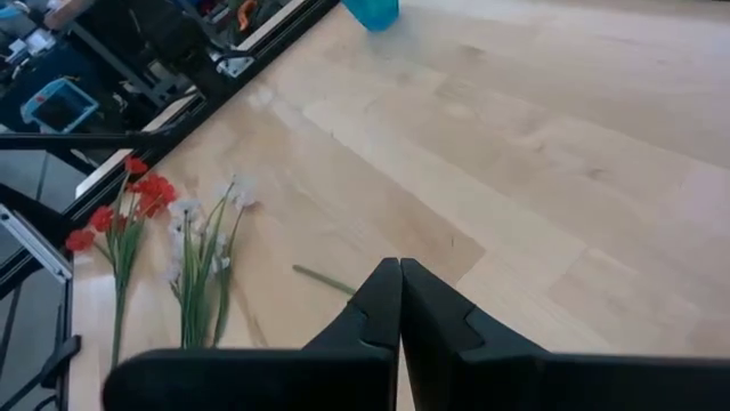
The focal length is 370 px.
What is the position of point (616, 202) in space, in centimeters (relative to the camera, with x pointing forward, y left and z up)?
(26.3, -17.9, 0.4)

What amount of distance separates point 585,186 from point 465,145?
11.3cm

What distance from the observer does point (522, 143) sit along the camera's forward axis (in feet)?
1.073

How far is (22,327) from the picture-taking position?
2347 mm

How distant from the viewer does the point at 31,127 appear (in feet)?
6.852

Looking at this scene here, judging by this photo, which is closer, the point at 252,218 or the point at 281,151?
the point at 252,218

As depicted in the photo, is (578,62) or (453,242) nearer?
(453,242)

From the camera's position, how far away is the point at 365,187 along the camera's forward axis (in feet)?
1.258

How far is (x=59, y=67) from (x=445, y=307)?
9.227 ft

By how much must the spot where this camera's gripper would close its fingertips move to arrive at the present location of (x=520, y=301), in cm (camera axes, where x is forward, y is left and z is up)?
(14.5, -9.6, -4.6)

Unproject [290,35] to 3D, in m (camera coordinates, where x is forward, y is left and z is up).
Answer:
(0.677, 0.141, 0.317)

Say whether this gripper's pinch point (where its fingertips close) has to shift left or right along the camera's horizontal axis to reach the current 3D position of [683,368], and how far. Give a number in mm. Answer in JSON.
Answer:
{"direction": "right", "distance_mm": 20}

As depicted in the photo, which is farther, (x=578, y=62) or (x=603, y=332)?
(x=578, y=62)

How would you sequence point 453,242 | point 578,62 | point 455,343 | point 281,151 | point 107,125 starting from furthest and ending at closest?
point 107,125, point 281,151, point 578,62, point 453,242, point 455,343

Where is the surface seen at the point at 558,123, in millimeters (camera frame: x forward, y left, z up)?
(322, -168, 74)

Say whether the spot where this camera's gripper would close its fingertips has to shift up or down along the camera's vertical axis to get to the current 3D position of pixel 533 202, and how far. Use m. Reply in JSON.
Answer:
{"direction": "up", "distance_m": 0.023}

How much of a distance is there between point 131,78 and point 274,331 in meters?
2.709

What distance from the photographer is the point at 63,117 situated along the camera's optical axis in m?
2.133

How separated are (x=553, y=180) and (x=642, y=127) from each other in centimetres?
7.8

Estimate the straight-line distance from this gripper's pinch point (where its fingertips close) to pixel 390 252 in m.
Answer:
0.217

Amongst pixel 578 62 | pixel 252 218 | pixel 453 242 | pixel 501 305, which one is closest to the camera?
pixel 501 305

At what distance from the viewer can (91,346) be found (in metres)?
0.441

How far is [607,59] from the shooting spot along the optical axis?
33.6cm

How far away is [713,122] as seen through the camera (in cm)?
26.3

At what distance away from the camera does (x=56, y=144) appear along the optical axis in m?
0.564

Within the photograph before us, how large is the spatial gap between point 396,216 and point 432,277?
0.841 ft

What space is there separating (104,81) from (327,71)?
8.080 ft
